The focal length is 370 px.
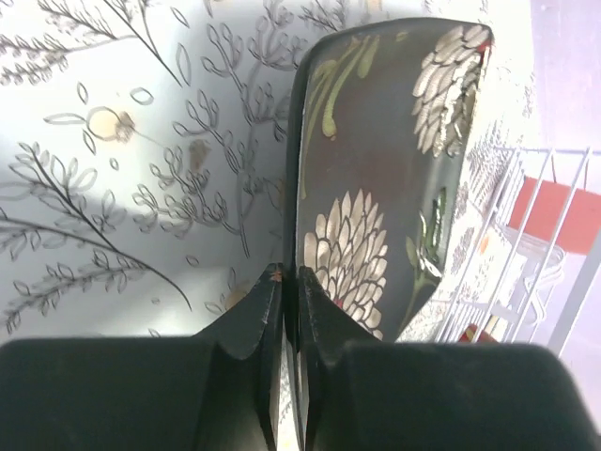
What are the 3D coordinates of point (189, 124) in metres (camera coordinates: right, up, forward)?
(-0.035, 0.035, 0.123)

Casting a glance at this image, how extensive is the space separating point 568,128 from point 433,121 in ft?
1.501

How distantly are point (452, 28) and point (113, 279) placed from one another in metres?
0.175

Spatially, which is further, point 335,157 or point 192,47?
point 335,157

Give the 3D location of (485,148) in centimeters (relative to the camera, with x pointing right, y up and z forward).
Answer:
(18.8, 7.8, 35.6)

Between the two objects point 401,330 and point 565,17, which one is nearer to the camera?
point 401,330

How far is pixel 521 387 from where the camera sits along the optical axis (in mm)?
31

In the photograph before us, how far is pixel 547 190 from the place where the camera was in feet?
1.312

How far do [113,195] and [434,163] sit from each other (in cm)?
17.8

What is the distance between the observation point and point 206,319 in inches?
6.24

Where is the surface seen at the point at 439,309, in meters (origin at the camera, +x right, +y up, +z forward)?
(0.171, -0.094, 0.427)

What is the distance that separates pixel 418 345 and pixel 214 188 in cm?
11.6

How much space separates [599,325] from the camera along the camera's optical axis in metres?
0.774

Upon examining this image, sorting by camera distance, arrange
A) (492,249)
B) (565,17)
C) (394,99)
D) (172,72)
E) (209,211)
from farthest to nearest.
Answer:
(492,249), (565,17), (394,99), (209,211), (172,72)

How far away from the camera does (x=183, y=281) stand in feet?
0.469

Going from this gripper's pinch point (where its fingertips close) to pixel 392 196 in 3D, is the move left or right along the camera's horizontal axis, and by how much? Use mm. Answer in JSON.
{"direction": "right", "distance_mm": 58}

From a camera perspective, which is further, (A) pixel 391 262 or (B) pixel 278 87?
(A) pixel 391 262

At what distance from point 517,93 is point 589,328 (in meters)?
0.675

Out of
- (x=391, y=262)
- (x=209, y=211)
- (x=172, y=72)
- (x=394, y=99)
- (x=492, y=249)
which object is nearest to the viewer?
(x=172, y=72)

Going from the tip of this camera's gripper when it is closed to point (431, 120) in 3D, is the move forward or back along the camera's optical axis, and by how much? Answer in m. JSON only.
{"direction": "forward", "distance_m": 0.050}

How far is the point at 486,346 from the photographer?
0.033 metres

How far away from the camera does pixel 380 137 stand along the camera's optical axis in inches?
6.94

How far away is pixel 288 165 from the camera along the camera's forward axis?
5.35 inches

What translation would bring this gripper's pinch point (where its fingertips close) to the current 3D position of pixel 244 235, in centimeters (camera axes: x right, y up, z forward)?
(-1.9, 1.5, 0.9)

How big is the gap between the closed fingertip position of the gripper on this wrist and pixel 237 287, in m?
0.030

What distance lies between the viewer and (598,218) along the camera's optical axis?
1.214ft

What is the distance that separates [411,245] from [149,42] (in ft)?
0.634
